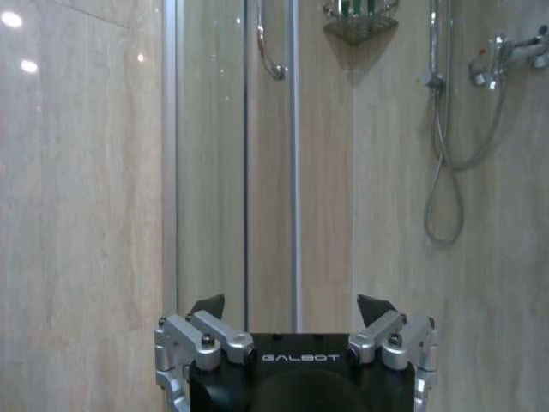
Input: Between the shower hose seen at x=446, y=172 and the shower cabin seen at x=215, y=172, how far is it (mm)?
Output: 812 millimeters
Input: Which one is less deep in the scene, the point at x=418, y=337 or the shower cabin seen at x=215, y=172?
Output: the point at x=418, y=337
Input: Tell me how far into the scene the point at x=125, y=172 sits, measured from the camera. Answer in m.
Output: 0.726 meters
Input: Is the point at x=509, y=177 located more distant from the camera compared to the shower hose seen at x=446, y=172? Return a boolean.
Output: false
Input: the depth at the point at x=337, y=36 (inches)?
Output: 48.4 inches
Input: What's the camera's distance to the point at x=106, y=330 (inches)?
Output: 27.7 inches
